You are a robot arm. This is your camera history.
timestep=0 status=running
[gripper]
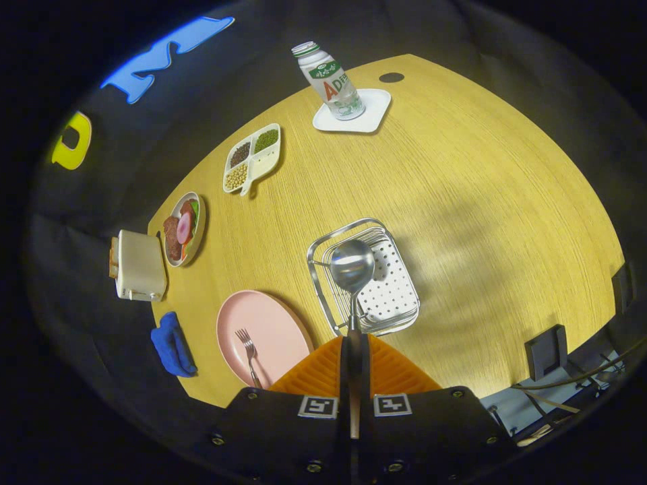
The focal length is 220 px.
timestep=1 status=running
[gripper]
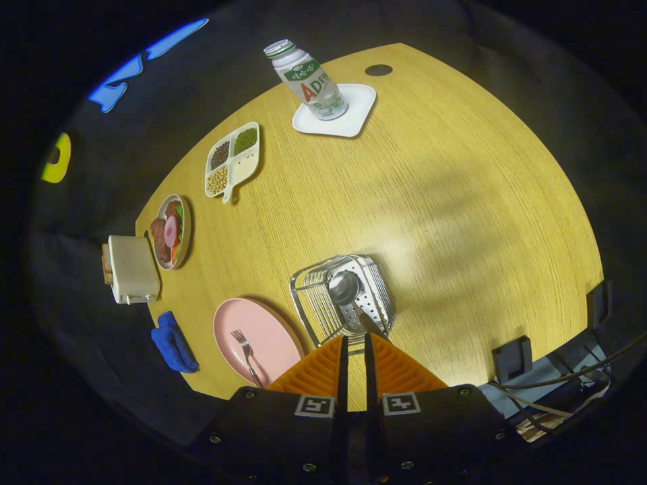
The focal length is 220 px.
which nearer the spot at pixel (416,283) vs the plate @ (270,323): spot at pixel (416,283)
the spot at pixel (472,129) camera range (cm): 23.3
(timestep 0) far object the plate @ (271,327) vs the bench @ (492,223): plate
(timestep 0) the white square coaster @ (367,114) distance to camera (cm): 32.8
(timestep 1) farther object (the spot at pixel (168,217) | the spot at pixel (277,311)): spot at pixel (168,217)
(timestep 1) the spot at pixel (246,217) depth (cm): 37.8
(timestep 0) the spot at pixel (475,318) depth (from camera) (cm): 18.8
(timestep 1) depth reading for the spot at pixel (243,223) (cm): 37.9
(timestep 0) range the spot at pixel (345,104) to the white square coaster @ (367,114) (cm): 4.8
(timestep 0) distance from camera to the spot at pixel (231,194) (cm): 44.0
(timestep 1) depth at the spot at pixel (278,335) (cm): 31.7
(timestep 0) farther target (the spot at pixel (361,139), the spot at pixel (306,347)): spot at pixel (361,139)
